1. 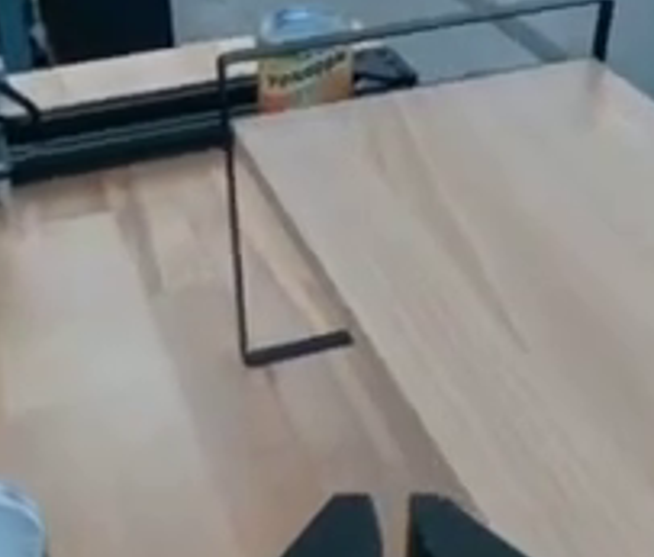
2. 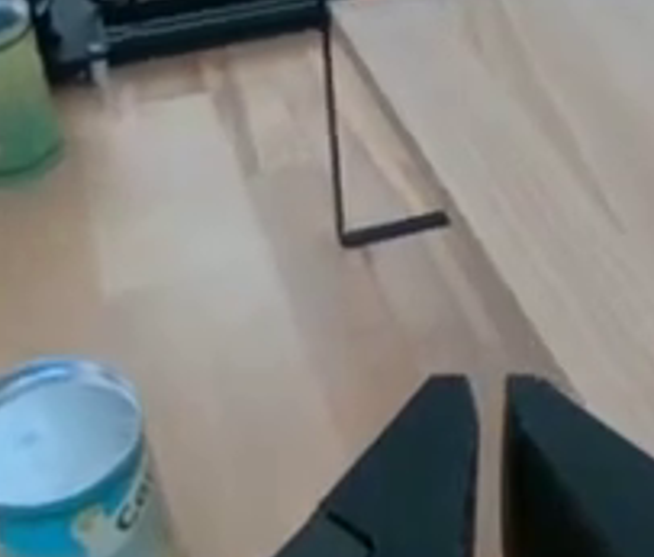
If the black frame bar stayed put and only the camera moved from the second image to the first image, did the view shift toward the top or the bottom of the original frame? the top
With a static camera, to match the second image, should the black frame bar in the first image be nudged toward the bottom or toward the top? toward the top
